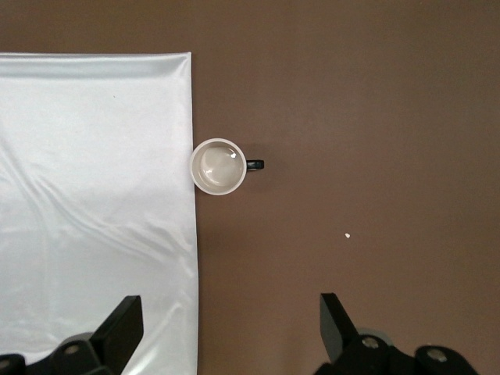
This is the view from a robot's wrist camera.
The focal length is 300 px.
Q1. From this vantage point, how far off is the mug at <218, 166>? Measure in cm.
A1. 57.9 cm

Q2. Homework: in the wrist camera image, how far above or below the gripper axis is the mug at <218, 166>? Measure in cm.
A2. 5.4 cm up

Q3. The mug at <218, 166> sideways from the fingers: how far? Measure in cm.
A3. 4.9 cm to the left

